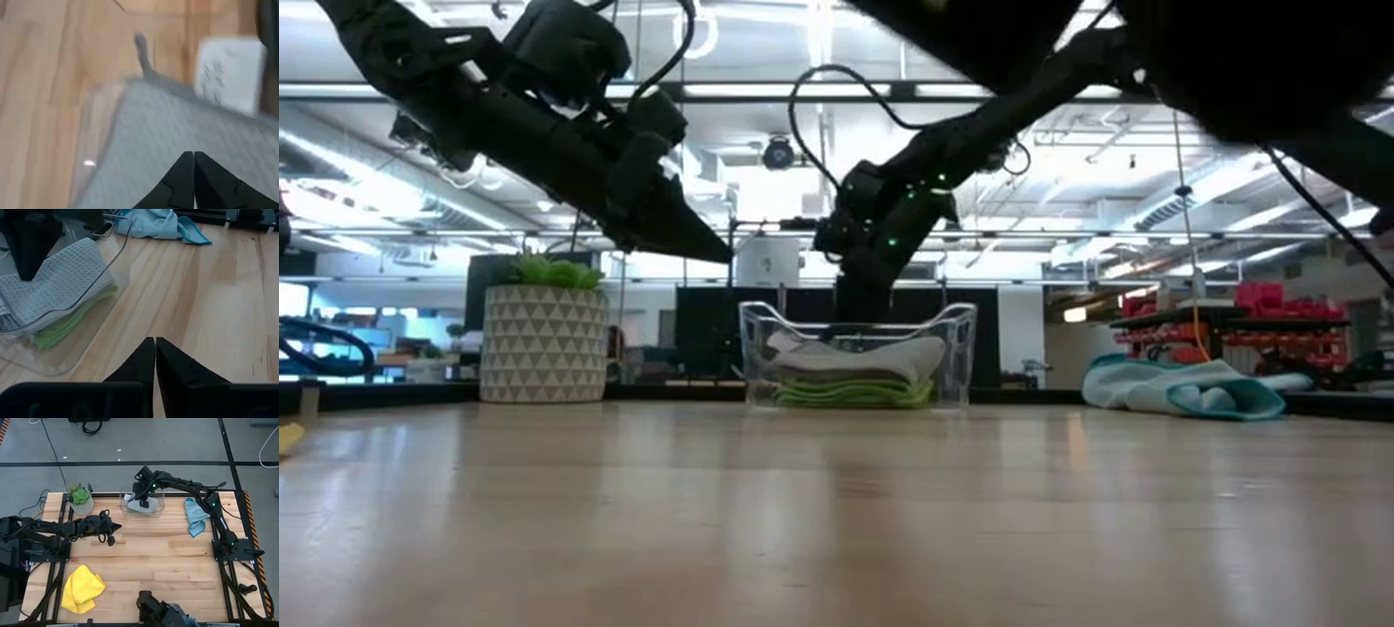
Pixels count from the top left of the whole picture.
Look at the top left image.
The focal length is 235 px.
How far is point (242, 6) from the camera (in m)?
0.230
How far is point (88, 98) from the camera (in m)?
0.203
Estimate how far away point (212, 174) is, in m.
0.081
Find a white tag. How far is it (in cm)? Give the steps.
Location: (228, 74)
Edges: (195, 68), (261, 77)
Size in the image = √((261 - 195)² + (77 - 68)²) = 67 px
Physical size ≈ 3.6 cm
Distance = focal length · physical size / size in the image = 235 · 3.6 / 67 = 12.6 cm
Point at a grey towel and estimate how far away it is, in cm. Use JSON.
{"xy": [234, 155], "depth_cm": 12.8}
